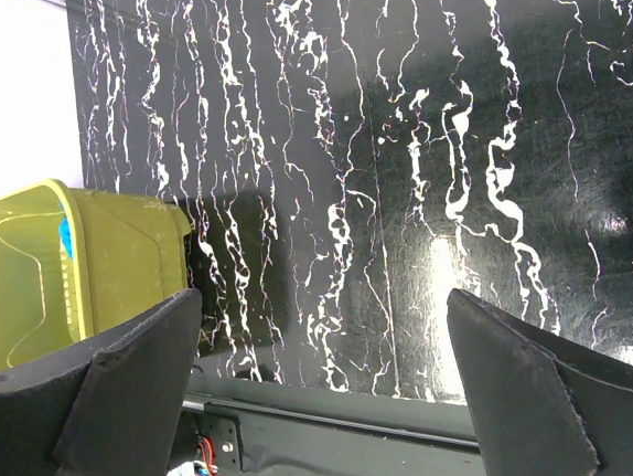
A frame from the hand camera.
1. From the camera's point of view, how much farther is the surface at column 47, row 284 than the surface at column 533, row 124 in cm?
41.5
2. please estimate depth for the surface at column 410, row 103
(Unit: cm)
40.6
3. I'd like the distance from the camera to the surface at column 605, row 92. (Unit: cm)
31.3
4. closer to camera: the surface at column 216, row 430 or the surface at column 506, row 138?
surface at column 506, row 138
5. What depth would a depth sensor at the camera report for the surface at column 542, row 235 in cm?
34.3
